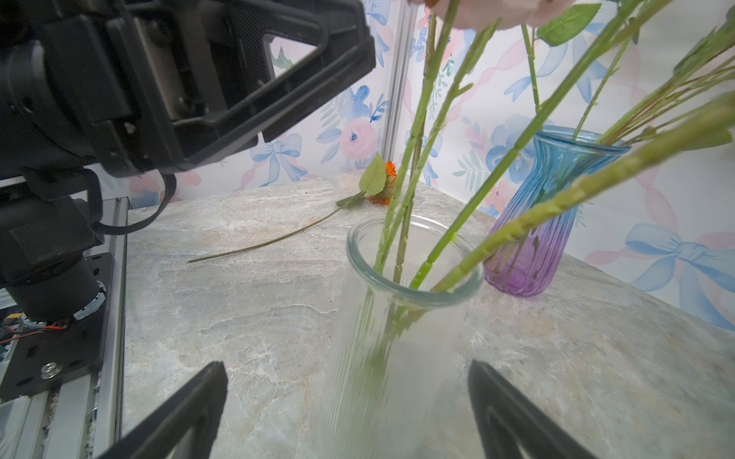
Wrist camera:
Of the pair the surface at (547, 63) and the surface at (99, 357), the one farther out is the surface at (547, 63).
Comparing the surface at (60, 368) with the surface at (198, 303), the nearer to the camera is the surface at (60, 368).
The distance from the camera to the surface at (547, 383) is 291 mm.
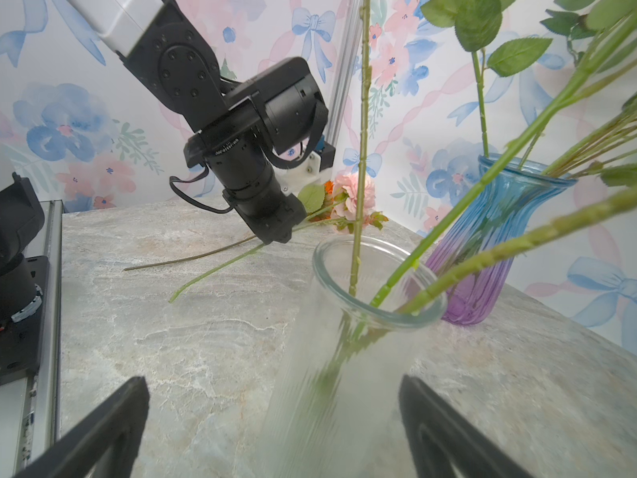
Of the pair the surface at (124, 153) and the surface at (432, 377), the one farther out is the surface at (124, 153).
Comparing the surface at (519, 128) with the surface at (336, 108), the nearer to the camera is the surface at (519, 128).
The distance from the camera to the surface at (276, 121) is 240 mm.
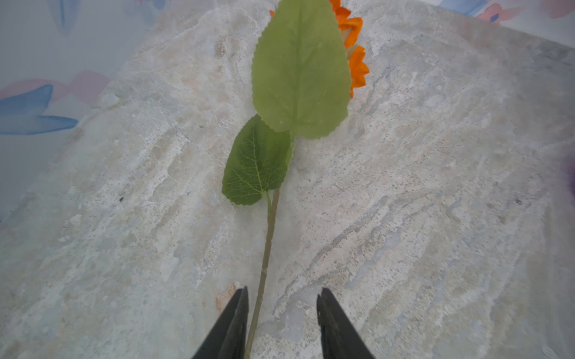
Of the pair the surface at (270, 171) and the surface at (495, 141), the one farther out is the surface at (495, 141).
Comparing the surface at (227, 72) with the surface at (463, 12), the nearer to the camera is the surface at (227, 72).
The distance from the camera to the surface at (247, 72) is 217 mm.
